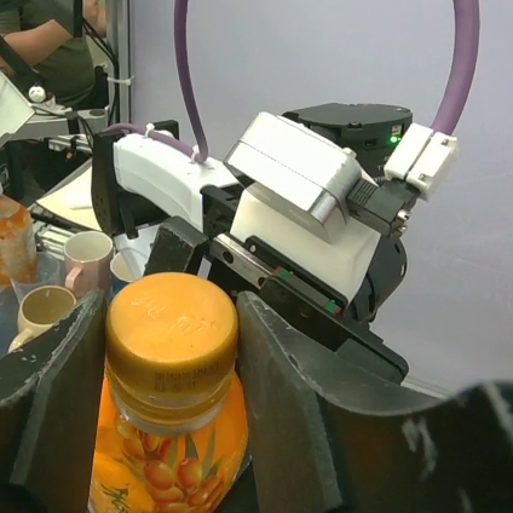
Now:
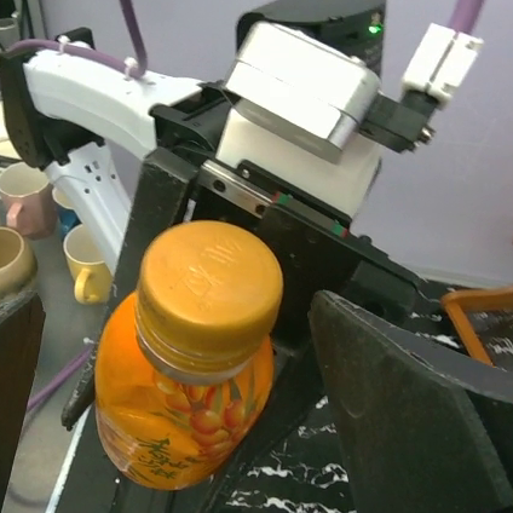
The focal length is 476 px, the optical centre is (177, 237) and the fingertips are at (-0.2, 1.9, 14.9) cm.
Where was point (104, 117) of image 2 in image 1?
[167, 194]
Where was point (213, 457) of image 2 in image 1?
out of view
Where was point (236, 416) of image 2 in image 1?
[191, 476]
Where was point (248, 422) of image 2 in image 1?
[207, 487]
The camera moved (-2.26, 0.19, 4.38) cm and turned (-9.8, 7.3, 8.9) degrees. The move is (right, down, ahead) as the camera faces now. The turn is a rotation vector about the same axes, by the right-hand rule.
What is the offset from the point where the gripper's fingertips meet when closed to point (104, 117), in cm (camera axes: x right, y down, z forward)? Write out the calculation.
Match in image 1: (167, 194)
Lens distortion: too large to triangulate
Estimated depth ≈ 37.2 cm
Right of the camera = (x - centre x) · depth / focal length = (104 - 177) · 37.2 / 476 = -5.7 cm
Down from the camera = (y - centre y) · depth / focal length = (117 - 237) · 37.2 / 476 = -9.4 cm
From the fingertips = (right, down, depth) - fingertips = (-5.7, -9.4, 37.2) - (-0.2, 1.9, 14.9) = (-5.5, -11.3, 22.3) cm
Between the fingers? no
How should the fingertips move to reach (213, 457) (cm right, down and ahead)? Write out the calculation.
Match in image 1: out of view, so can't triangulate
Estimated depth ≈ 16.1 cm
Right of the camera = (x - centre x) · depth / focal length = (213 - 177) · 16.1 / 476 = 1.2 cm
Down from the camera = (y - centre y) · depth / focal length = (457 - 237) · 16.1 / 476 = 7.4 cm
From the fingertips = (right, down, depth) - fingertips = (1.2, 7.4, 16.1) - (-0.2, 1.9, 14.9) = (1.4, 5.5, 1.2) cm
Between the fingers? no
